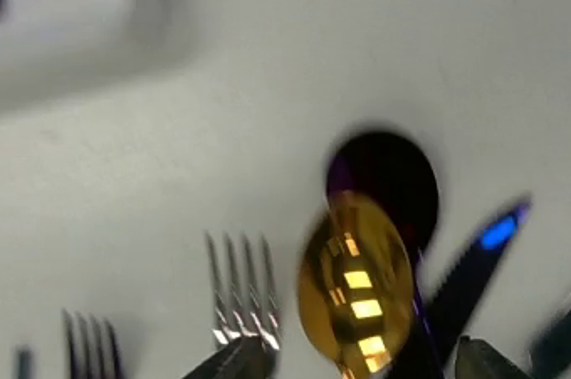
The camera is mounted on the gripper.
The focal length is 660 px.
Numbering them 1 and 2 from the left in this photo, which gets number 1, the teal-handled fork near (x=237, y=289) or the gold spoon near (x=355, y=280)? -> the teal-handled fork
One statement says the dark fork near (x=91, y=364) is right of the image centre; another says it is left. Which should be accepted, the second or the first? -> the second
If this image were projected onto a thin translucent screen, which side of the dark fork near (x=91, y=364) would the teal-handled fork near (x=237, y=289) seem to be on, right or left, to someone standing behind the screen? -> left
